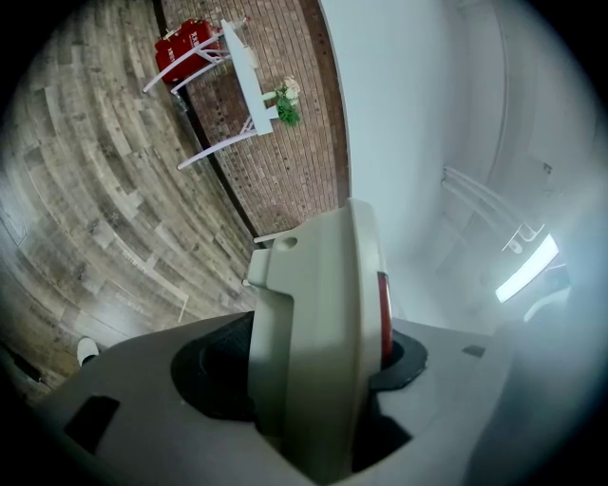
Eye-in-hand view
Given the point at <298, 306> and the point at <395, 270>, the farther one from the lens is the point at <395, 270>.
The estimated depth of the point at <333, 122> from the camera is 1.12 meters.
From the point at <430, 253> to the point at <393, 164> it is 2.23 meters.
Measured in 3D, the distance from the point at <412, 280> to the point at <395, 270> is 0.38 meters.
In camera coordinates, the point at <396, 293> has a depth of 2.17 meters.
